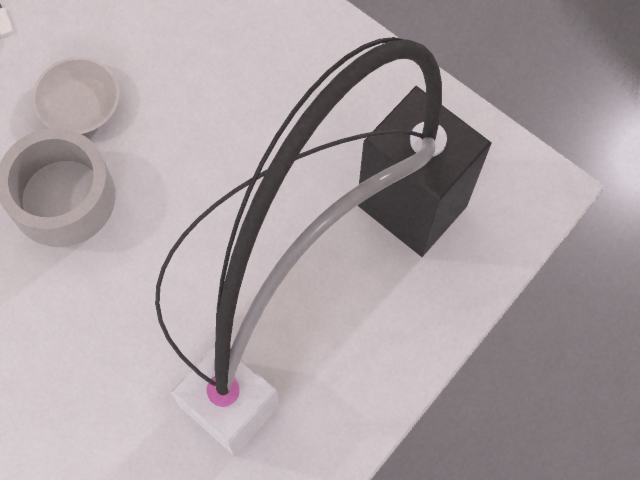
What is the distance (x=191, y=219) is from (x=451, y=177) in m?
0.265

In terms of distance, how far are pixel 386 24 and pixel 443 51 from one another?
4.78 inches

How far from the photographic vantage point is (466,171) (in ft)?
2.658

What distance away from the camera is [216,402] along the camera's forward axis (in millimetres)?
809

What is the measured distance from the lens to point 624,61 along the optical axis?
1.917 meters

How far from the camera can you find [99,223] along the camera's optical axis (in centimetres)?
92.9

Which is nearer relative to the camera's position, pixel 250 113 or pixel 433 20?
pixel 250 113

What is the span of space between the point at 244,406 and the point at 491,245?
0.926 feet

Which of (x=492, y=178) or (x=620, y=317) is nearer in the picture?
(x=492, y=178)

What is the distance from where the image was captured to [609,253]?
1786 mm

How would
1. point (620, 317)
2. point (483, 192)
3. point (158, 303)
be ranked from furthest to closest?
point (620, 317), point (483, 192), point (158, 303)

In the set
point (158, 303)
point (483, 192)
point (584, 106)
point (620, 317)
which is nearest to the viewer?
point (158, 303)

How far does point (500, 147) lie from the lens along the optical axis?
0.972m

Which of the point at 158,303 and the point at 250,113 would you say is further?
the point at 250,113

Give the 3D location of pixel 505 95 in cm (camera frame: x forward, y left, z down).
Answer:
(189.0, -34.5, -26.9)

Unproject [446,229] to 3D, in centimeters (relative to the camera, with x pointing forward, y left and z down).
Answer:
(93.8, -11.7, -1.0)

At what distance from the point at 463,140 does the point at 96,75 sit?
0.382m

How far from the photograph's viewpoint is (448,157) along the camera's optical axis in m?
0.811

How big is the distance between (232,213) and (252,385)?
7.59 inches

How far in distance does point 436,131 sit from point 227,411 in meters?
0.276

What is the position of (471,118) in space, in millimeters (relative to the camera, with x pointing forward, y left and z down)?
(982, -146, -117)

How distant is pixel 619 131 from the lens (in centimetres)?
186.7

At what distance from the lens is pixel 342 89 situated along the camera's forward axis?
57.2 cm
